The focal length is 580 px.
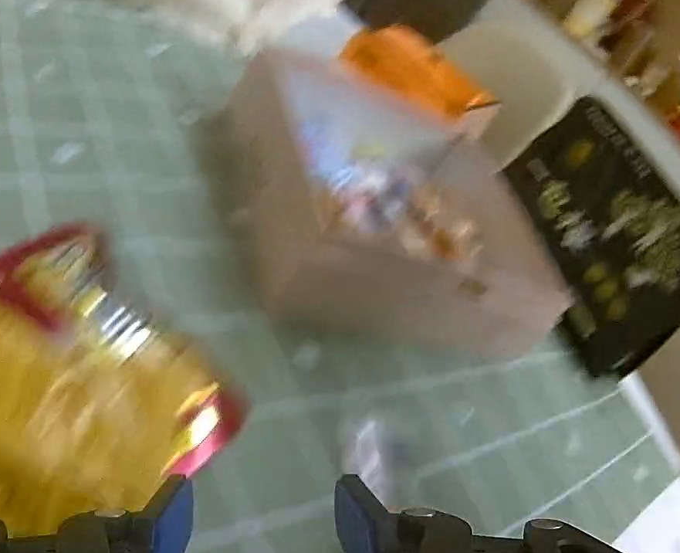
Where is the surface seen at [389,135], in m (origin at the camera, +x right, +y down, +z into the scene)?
(0.042, -0.117, 0.468)

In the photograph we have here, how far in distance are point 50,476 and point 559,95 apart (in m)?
1.314

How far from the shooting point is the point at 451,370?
1.163ft

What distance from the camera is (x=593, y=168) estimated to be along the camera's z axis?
0.501 meters

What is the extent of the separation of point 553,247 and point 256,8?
14.27 inches

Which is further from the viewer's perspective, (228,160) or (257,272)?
(228,160)

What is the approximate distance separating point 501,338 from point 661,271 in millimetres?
189

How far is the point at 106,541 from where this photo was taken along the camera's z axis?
0.079 meters

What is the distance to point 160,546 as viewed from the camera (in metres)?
0.088

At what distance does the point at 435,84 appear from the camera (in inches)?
21.40

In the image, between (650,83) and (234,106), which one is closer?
(234,106)

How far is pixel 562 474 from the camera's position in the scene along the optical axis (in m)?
0.351

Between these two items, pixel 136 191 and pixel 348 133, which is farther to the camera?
pixel 348 133

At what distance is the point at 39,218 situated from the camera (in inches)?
10.00

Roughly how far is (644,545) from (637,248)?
0.798 feet

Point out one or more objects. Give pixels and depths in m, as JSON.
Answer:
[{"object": "black bag", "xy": [624, 232], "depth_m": 0.467}, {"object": "small pale wrapper", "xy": [373, 447], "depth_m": 0.275}, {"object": "orange carton", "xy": [414, 69], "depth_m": 0.546}, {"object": "pink box", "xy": [414, 294], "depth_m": 0.310}]

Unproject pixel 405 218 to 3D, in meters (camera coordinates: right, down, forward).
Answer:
(0.044, -0.039, 0.385)

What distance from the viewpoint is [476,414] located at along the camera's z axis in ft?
1.116
